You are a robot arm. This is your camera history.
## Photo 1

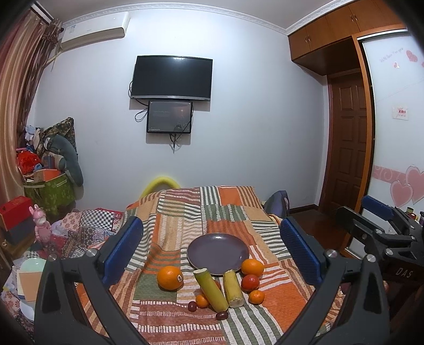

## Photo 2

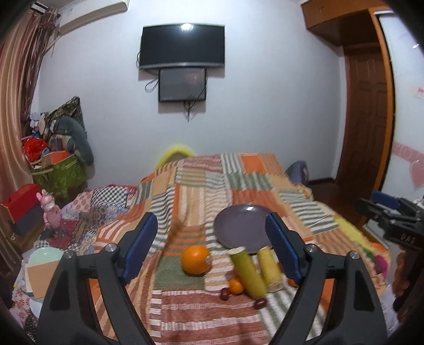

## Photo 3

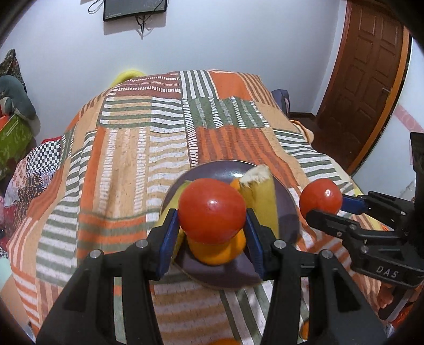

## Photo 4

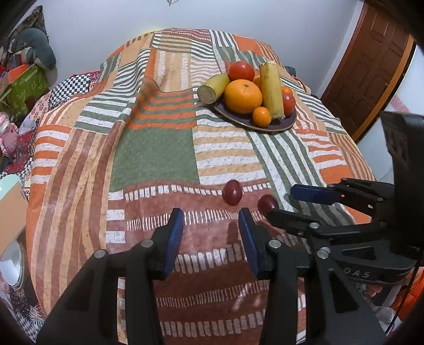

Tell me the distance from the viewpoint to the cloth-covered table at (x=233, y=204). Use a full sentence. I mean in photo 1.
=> The picture puts the cloth-covered table at (x=233, y=204) at a depth of 0.81 m.
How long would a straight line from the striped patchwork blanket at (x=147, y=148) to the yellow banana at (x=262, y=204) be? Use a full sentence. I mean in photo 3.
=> The straight-line distance between the striped patchwork blanket at (x=147, y=148) and the yellow banana at (x=262, y=204) is 0.24 m.
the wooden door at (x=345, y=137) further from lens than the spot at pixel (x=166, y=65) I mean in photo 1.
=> Yes
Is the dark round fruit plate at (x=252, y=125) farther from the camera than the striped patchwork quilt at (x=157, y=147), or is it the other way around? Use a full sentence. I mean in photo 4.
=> Of the dark round fruit plate at (x=252, y=125) and the striped patchwork quilt at (x=157, y=147), the one with the larger depth is the dark round fruit plate.
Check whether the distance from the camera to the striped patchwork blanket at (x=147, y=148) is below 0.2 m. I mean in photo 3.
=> No
